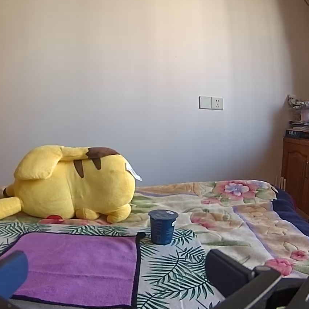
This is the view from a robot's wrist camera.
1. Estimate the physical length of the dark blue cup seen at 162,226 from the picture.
8.0 centimetres.
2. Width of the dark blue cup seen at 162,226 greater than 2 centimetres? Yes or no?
Yes.
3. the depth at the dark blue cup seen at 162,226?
58.0 centimetres.
